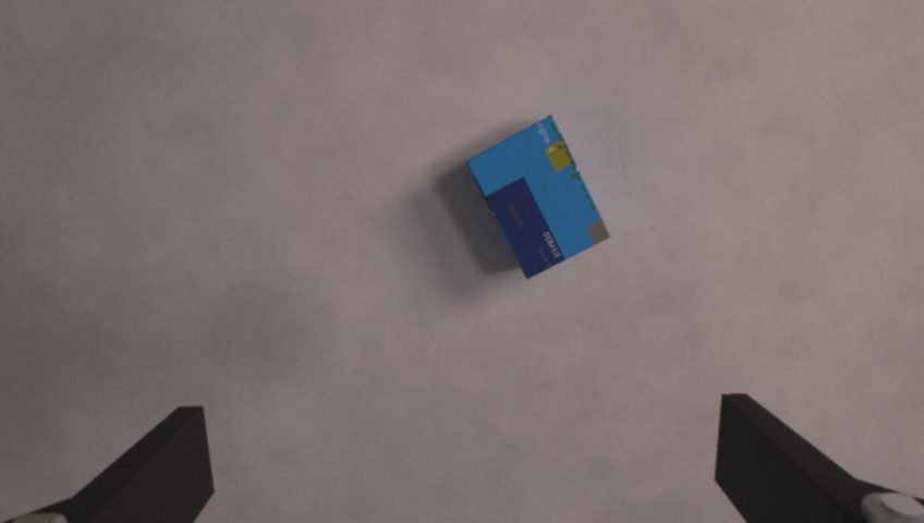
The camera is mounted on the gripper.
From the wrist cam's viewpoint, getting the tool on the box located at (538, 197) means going up.
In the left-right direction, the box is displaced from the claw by 3.6 cm to the right.
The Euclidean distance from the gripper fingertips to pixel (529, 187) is 15.7 cm.
